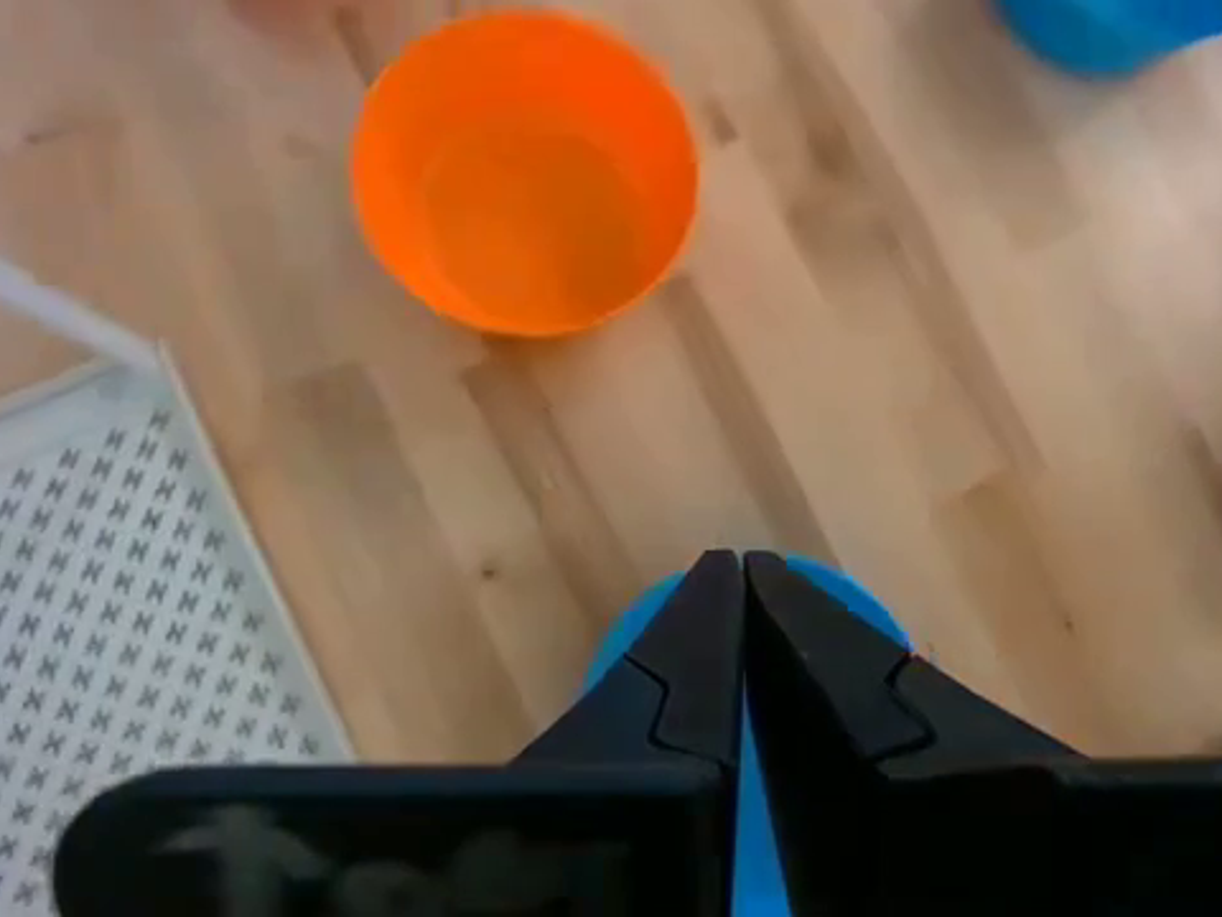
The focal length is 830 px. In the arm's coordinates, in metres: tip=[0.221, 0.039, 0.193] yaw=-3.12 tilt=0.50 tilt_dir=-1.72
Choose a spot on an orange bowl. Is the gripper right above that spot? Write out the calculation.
Orange bowl: at (523, 154)
Where the gripper would land: (660, 577)
Gap right in the picture ~ -0.055 m
Gap up in the picture ~ 0.166 m
Picture right, in the arm's axes = (cos(yaw), sin(yaw)) = (cos(-3.12), sin(-3.12)) = (-1.000, -0.022)
Picture up, in the arm's axes = (-sin(yaw), cos(yaw)) = (0.022, -1.000)
Move = gap right * picture right + gap up * picture up = -0.055 * (-1.000, -0.022) + 0.166 * (0.022, -1.000) = (0.059, -0.165) m
Goal = tip + move = (0.221, 0.039) + (0.059, -0.165) = (0.280, -0.126) m
Distance to move = sqrt(0.059**2 + (-0.165)**2) = 0.175 m
Lined up (within 0.02 m)? 0.175 >= 0.02, so no
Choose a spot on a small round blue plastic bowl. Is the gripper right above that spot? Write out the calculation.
Small round blue plastic bowl: at (1095, 36)
Where the gripper would land: (660, 577)
Gap right in the picture ~ 0.179 m
Gap up in the picture ~ 0.221 m
Picture right, in the arm's axes = (cos(yaw), sin(yaw)) = (cos(-3.12), sin(-3.12)) = (-1.000, -0.022)
Picture up, in the arm's axes = (-sin(yaw), cos(yaw)) = (0.022, -1.000)
Move = gap right * picture right + gap up * picture up = 0.179 * (-1.000, -0.022) + 0.221 * (0.022, -1.000) = (-0.174, -0.225) m
Goal = tip + move = (0.221, 0.039) + (-0.174, -0.225) = (0.047, -0.186) m
Distance to move = sqrt((-0.174)**2 + (-0.225)**2) = 0.284 m
Lined up (within 0.02 m)? 0.284 >= 0.02, so no
